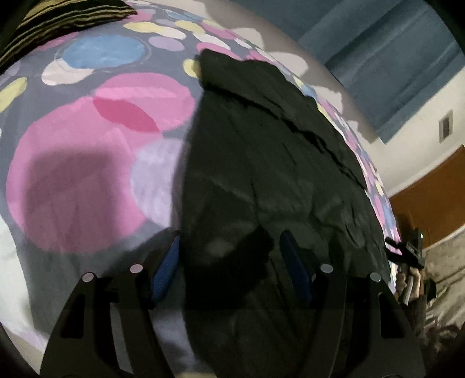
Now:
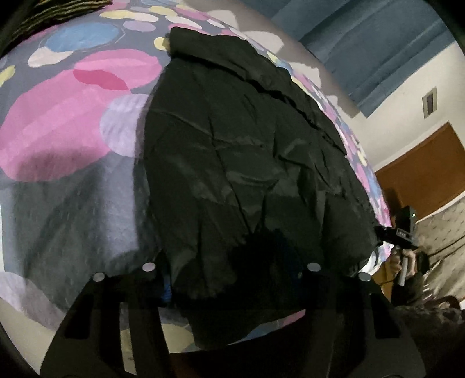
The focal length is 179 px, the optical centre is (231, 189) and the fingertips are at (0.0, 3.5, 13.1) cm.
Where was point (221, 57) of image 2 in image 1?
[255, 91]
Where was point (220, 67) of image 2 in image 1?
[255, 104]
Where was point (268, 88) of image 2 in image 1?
[301, 128]
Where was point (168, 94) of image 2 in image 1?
[207, 148]
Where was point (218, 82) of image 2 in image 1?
[255, 127]
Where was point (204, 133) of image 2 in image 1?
[247, 203]
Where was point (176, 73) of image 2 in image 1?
[211, 115]
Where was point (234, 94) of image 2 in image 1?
[273, 144]
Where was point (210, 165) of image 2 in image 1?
[254, 242]
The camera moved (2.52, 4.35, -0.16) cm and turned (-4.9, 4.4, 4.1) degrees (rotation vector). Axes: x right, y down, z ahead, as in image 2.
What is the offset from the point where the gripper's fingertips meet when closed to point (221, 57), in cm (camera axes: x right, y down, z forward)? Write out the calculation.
Same point in image 1: (255, 91)
Lens distortion: too large to triangulate
Depth by eye ≈ 23.1 cm
Right of the camera ≈ -1.8 cm
Down from the camera ≈ -21.2 cm
From the fingertips = (right, down, depth) − fingertips = (-1.8, -21.2, 23.1) − (0.0, 3.5, 13.1) = (-1.8, -24.7, 10.0) cm
Would closing now pinch that exact spot? no
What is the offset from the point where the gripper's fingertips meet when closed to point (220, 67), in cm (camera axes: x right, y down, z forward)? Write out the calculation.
Same point in image 1: (255, 104)
Lens distortion: too large to triangulate
Depth by eye ≈ 21.8 cm
Right of the camera ≈ -1.6 cm
Down from the camera ≈ -17.9 cm
From the fingertips = (right, down, depth) − fingertips = (-1.6, -17.9, 21.8) − (0.0, 3.5, 13.1) = (-1.6, -21.4, 8.7) cm
Would closing now pinch that exact spot? no
